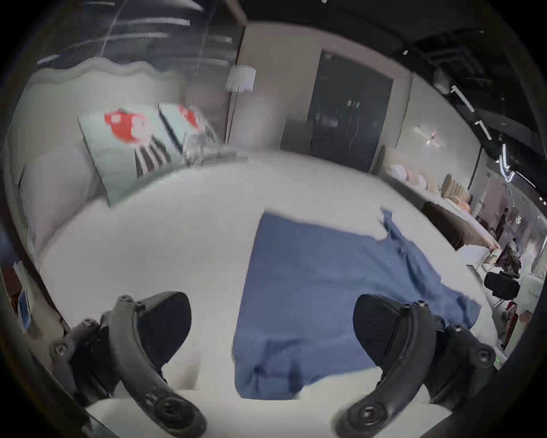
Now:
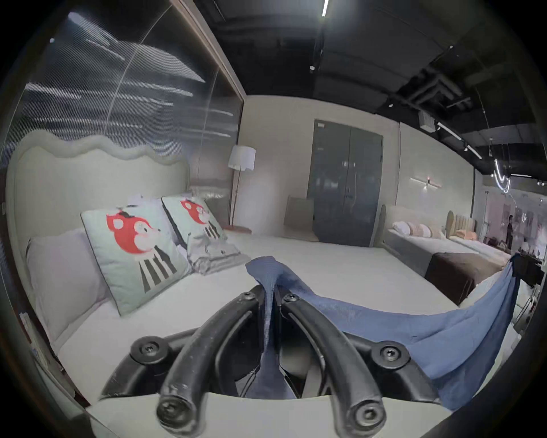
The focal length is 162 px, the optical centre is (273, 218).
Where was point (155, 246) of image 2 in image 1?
[152, 136]
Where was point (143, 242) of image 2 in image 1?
[139, 133]
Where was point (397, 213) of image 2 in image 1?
[396, 156]
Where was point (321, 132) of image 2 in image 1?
[327, 63]
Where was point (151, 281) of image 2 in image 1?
[144, 166]
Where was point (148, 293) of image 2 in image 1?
[140, 179]
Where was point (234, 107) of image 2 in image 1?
[234, 31]
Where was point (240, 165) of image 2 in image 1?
[238, 84]
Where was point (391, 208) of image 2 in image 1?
[391, 150]
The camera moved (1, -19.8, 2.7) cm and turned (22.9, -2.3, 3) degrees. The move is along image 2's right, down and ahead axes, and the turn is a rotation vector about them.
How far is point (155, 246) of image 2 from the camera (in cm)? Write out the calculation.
In image 1: (152, 136)
Lens distortion: too large to triangulate
Depth by eye ≈ 53.4 cm
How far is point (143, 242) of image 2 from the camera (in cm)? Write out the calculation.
In image 1: (139, 133)
Lens distortion: too large to triangulate
Depth by eye ≈ 48.9 cm
